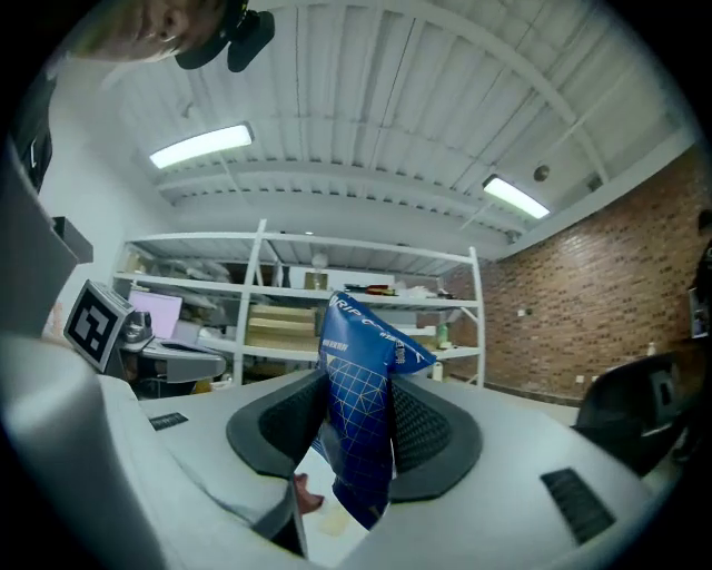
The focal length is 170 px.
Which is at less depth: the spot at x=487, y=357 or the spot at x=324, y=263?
The spot at x=324, y=263
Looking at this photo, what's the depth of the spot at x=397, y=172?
2.03 m
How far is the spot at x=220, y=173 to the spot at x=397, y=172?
2.50 m
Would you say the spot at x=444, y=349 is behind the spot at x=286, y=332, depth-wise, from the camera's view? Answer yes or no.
Yes
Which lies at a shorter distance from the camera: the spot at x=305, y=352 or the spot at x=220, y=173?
The spot at x=305, y=352
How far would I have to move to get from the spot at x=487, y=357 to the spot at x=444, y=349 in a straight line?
3.24 m
